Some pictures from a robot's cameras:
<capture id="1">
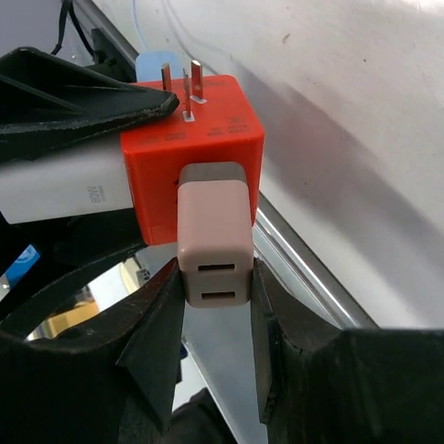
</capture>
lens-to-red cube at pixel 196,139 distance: 5.8 inches.
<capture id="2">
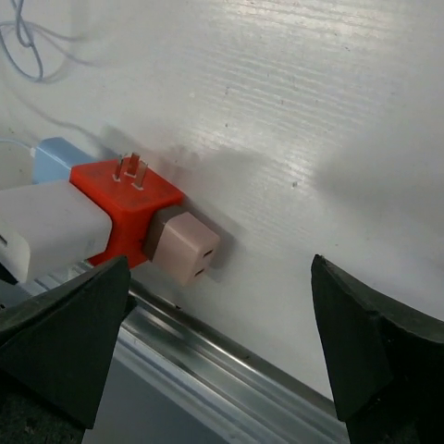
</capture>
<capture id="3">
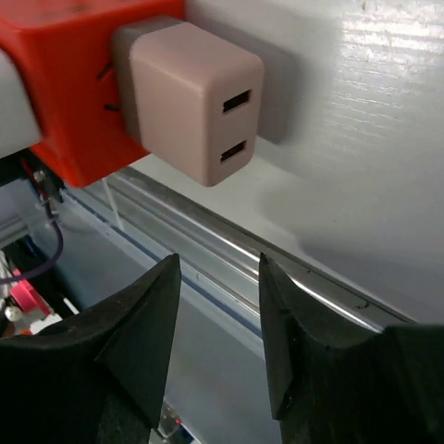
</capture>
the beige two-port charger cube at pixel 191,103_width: 2.0 inches.
